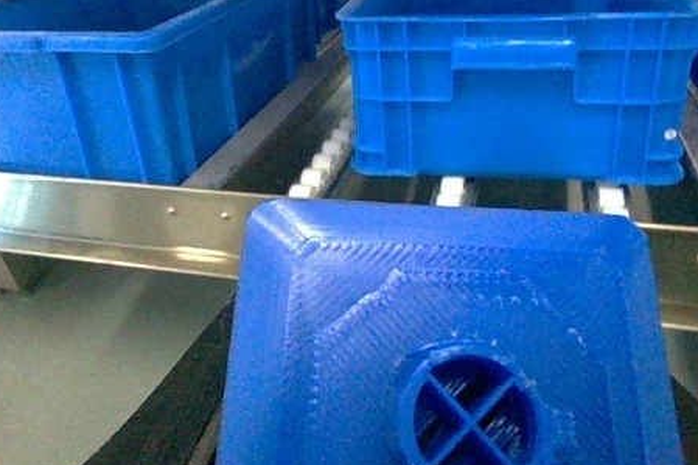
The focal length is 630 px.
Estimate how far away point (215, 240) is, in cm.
62.6
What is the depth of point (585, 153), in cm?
58.2
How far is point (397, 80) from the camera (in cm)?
58.5
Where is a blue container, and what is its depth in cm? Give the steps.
Position in the image: (432, 358)
Edge pixels: (230, 355), (664, 355)
Size in the image = 664 - 230 = 434 px
Physical size ≈ 4.4 cm
Depth = focal length · physical size / size in the image = 630 · 4.4 / 434 = 6.4 cm
